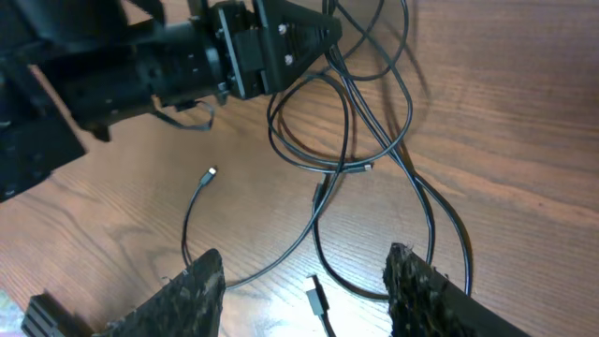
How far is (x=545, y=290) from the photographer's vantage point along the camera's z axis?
253mm

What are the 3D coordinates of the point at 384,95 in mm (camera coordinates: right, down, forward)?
(98, -80, 341)

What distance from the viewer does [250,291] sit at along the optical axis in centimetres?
37.5

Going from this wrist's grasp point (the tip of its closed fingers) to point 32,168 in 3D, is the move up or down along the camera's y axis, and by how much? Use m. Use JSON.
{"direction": "up", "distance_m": 0.034}

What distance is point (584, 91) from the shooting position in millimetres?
263

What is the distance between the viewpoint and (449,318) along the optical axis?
2.39 inches

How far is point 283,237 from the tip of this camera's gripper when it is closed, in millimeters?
278

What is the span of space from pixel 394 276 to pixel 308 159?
11.29 inches

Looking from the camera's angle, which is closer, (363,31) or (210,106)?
(363,31)

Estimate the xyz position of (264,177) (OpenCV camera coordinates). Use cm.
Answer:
(-4.2, 1.3, 39.3)

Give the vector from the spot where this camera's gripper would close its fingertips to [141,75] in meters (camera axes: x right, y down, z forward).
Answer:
(-0.103, -0.096, 0.106)

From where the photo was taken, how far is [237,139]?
42.2cm

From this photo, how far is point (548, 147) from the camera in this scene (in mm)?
267

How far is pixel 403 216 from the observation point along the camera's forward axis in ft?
1.02

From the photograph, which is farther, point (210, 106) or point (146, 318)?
point (210, 106)

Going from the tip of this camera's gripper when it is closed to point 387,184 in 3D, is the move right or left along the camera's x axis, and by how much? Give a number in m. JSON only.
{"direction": "right", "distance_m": 0.097}

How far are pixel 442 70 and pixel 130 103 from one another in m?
0.29

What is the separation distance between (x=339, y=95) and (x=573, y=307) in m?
0.29

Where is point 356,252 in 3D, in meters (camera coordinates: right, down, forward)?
(0.064, 0.092, 0.327)

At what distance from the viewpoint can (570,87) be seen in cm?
26.7

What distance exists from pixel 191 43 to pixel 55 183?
587 mm

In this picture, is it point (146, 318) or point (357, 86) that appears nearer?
point (146, 318)

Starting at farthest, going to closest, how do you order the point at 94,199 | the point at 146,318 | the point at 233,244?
1. the point at 94,199
2. the point at 233,244
3. the point at 146,318

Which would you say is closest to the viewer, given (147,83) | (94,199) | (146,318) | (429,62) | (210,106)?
(146,318)

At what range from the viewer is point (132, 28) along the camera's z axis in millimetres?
201

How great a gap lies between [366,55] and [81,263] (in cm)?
57.7

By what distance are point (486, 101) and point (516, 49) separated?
57 millimetres
